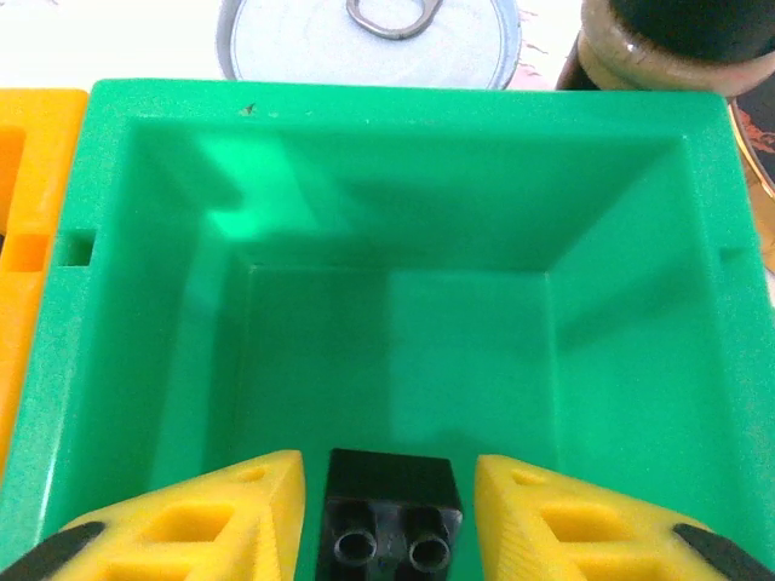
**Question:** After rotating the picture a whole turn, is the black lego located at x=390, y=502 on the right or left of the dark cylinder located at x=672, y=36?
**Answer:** Left.

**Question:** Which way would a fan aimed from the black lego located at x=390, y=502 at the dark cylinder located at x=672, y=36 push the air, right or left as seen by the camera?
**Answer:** Right.

